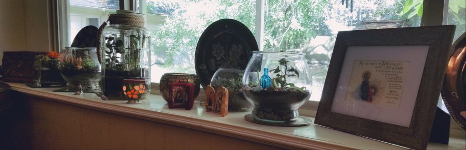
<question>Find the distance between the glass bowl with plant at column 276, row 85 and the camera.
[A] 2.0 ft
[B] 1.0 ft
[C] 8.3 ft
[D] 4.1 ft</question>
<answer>[D] 4.1 ft</answer>
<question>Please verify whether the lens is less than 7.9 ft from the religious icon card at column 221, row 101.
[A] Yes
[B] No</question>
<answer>[A] Yes</answer>
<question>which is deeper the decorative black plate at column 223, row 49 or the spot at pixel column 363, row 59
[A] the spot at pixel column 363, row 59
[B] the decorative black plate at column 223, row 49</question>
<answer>[B] the decorative black plate at column 223, row 49</answer>
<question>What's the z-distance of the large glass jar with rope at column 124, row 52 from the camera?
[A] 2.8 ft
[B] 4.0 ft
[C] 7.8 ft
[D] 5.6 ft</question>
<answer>[D] 5.6 ft</answer>
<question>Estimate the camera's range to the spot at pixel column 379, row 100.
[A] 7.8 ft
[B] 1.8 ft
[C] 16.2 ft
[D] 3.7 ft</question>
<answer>[D] 3.7 ft</answer>
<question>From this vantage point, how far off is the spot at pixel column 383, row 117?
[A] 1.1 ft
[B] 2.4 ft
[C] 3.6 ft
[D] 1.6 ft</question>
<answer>[C] 3.6 ft</answer>
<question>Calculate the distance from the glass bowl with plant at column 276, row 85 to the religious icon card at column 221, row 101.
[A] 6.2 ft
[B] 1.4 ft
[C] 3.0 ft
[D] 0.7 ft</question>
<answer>[D] 0.7 ft</answer>
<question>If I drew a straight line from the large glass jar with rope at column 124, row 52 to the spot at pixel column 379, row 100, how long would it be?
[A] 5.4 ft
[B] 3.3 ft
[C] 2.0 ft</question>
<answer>[B] 3.3 ft</answer>
